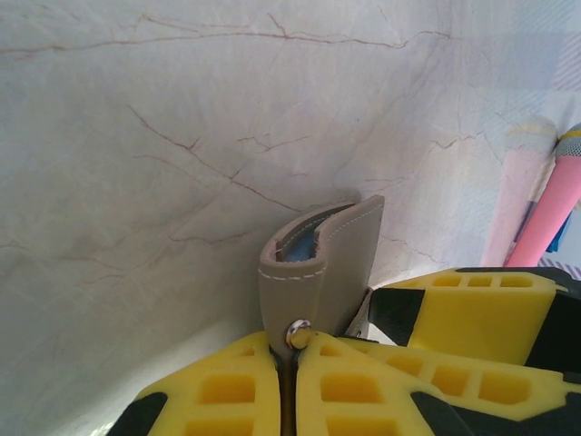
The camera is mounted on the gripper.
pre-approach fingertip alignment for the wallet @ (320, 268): right by 7 millimetres, up by 30 millimetres
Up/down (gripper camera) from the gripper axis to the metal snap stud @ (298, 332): up
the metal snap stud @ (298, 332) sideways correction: right by 2 millimetres
